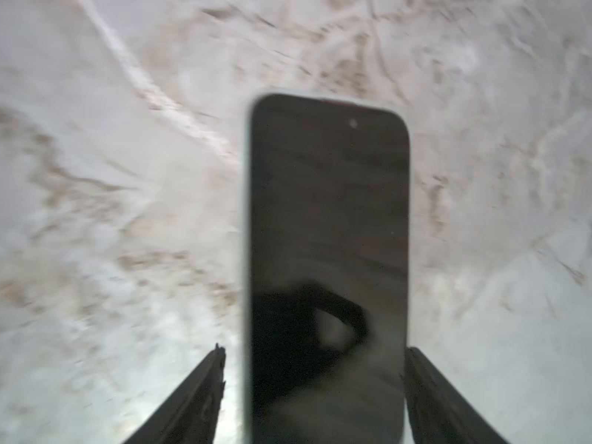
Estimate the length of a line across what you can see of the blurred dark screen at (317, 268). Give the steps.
Physical span ≈ 10.0 cm
Edge pixels: (248, 268), (408, 270)
Span in the image = √((408 − 248)² + (270 − 268)²) = 160 px
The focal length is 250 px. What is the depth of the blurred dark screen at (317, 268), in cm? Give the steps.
Depth = focal length × physical span ÷ span in the image = 250 × 10.0 ÷ 160 = 15.6 cm
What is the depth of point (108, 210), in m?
0.160
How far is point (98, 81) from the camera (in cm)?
16.4
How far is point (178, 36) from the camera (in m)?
0.165
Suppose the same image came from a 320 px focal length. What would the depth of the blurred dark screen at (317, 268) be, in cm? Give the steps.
Depth = focal length × physical span ÷ span in the image = 320 × 10.0 ÷ 160 = 20.0 cm
